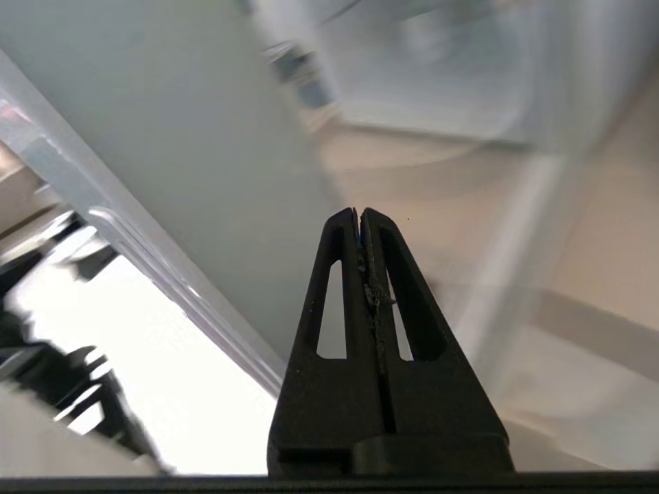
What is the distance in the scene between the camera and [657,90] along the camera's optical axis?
0.52m

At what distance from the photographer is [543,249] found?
0.44 metres

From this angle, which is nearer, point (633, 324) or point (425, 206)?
point (633, 324)

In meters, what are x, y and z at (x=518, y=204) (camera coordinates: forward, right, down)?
(0.489, 0.207, -0.047)

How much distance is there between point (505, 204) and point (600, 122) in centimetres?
13.4

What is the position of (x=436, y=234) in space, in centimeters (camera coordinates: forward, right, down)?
(51.3, 12.2, -1.4)

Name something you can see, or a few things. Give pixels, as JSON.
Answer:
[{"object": "door", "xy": [155, 158]}]

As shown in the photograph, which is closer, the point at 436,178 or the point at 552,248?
the point at 552,248

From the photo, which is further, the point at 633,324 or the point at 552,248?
the point at 552,248

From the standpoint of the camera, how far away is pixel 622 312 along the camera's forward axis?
363 mm

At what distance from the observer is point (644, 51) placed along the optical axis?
506 millimetres

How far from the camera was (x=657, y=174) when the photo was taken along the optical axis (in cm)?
44.3

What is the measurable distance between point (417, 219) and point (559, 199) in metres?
0.16

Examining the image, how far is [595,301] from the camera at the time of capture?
381mm

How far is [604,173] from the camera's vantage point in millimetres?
473

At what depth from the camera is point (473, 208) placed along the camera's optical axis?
1.692 feet

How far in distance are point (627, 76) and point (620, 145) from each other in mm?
82

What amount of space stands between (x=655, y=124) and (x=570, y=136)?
0.345 feet
